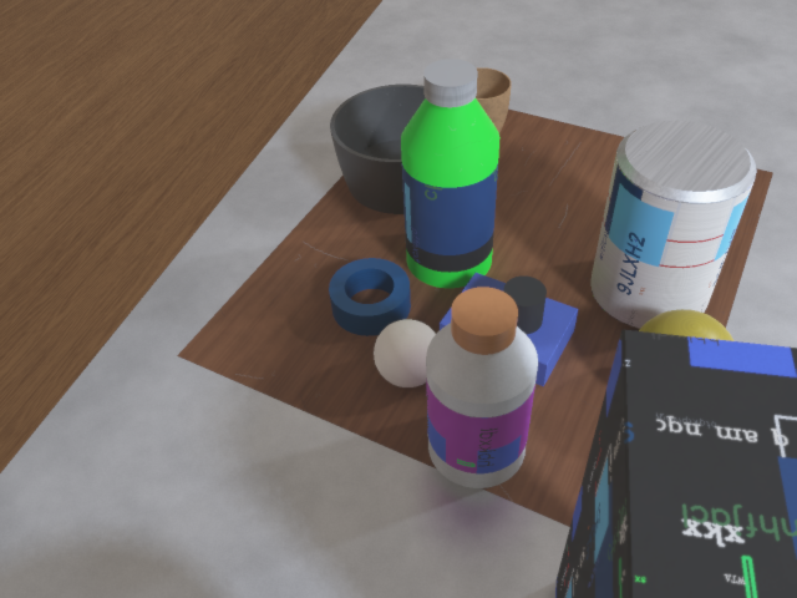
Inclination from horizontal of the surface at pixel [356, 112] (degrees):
84
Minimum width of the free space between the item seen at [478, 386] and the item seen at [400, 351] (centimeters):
1.6
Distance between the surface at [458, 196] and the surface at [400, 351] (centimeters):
10.0
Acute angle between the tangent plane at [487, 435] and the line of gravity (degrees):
0
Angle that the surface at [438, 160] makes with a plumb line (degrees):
30
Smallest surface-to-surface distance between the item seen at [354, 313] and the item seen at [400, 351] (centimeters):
1.7
